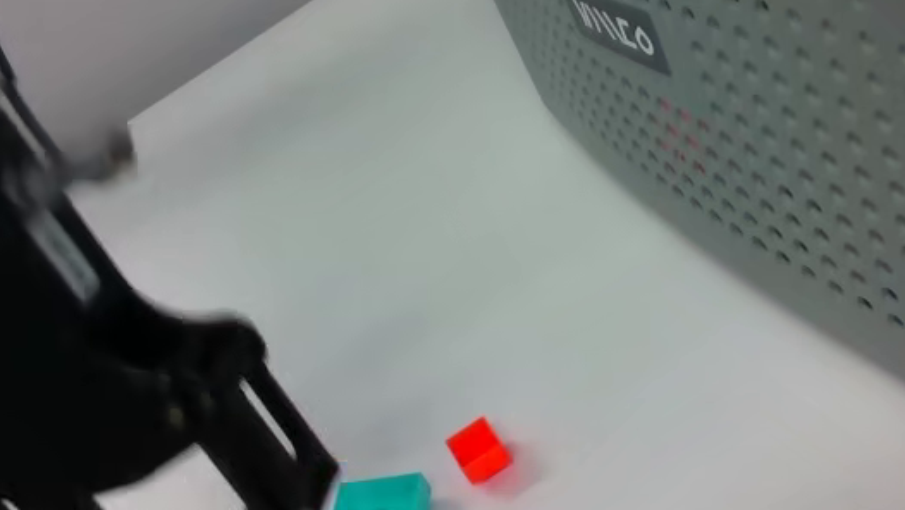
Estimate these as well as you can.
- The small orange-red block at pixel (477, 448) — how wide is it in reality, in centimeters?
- I'd put it at 1.5 cm.
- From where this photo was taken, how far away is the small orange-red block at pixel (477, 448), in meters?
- Depth: 0.334 m.
